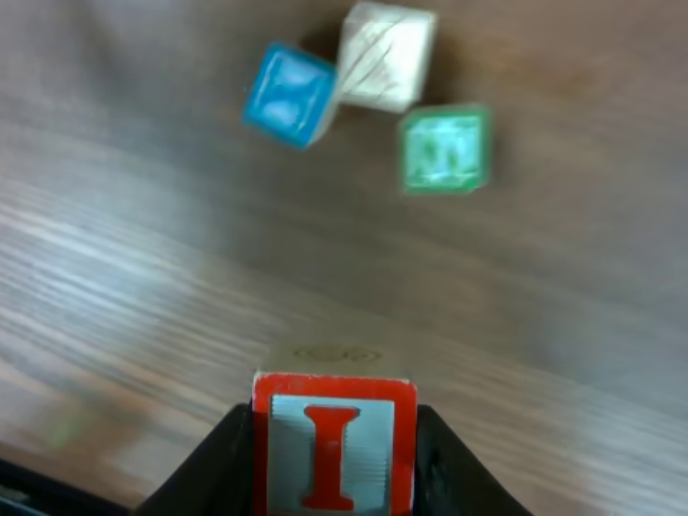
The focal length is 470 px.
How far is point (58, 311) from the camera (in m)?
0.287
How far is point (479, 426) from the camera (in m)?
0.257
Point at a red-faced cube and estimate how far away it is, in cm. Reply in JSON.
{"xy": [333, 420], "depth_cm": 8.2}
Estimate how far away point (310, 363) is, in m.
0.091
